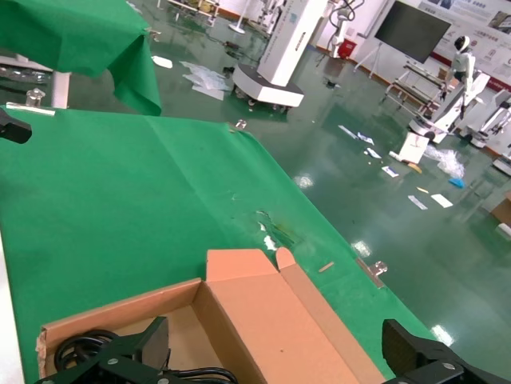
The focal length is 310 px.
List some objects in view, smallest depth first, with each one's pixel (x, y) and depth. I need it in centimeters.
1. open cardboard box: [255, 320]; 40.2 cm
2. green tablecloth: [97, 209]; 47.9 cm
3. green tablecloth: [89, 38]; 114.6 cm
4. white robot base: [246, 78]; 295.0 cm
5. white paper piece: [218, 94]; 305.5 cm
6. white paper piece: [161, 62]; 308.5 cm
7. clear plastic bag: [201, 76]; 321.6 cm
8. white paper piece: [443, 202]; 329.8 cm
9. white paper piece: [413, 148]; 358.1 cm
10. white humanoid robot: [473, 82]; 449.8 cm
11. clear plastic bag: [447, 160]; 451.5 cm
12. white robot base: [419, 125]; 486.8 cm
13. white humanoid robot: [483, 122]; 551.9 cm
14. black display screen: [407, 29]; 582.0 cm

